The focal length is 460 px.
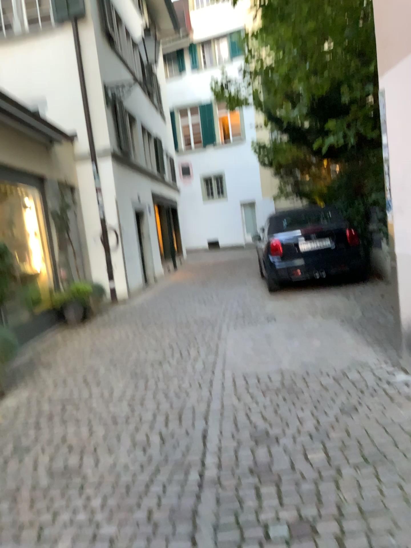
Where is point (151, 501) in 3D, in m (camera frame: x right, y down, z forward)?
(-0.25, 1.12, 2.19)

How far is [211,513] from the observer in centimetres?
206

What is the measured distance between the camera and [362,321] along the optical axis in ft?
16.3

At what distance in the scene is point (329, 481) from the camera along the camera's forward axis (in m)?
2.16

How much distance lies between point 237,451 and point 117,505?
0.73m

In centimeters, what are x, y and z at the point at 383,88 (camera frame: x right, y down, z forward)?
(127, -128, 326)

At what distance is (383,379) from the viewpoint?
3.31 metres

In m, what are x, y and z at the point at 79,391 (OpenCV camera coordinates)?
(-1.04, 1.02, 3.79)

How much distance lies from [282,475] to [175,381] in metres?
1.71

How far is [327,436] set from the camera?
2592 mm

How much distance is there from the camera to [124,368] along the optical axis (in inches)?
170

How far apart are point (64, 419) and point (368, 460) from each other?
2.06 m

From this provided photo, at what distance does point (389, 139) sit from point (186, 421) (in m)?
2.41

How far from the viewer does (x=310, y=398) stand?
10.4 feet

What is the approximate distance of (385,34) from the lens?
308 centimetres

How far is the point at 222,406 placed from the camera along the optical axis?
127 inches

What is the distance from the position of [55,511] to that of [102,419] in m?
1.03
